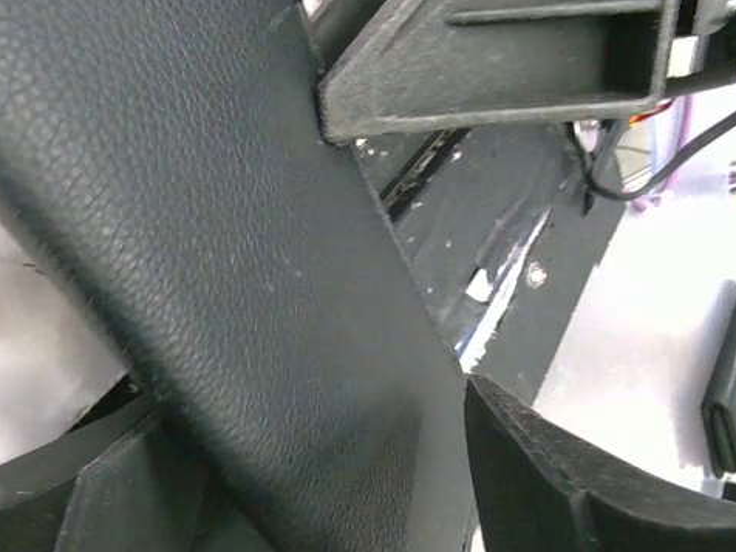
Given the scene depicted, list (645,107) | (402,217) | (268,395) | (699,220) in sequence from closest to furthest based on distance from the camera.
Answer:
(268,395) → (645,107) → (402,217) → (699,220)

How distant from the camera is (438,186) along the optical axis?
0.24 metres

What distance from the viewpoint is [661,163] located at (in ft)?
1.52

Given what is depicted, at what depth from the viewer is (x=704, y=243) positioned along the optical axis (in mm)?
565

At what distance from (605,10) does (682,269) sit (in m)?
0.42

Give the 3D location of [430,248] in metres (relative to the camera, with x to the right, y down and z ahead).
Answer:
(0.024, -0.010, 0.232)

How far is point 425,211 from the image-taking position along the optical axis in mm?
231

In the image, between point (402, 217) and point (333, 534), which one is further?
point (402, 217)

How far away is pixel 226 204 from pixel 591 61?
100mm

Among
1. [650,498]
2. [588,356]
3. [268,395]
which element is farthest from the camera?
[588,356]

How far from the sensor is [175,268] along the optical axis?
0.10m

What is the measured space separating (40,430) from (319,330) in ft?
0.20

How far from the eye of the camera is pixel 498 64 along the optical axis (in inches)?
5.73

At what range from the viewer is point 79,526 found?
2.97 inches

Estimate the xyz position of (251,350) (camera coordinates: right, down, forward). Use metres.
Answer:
(-0.022, 0.014, 0.114)

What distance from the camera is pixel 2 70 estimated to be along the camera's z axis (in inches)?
3.25

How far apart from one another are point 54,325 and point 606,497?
0.355ft

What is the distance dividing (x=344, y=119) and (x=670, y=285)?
0.41 metres

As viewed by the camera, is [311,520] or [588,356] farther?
[588,356]

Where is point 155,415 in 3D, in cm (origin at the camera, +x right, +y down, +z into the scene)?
(-3.9, 2.5, 10.8)

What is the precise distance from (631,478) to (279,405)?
0.213 ft

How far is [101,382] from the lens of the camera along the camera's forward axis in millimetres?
131
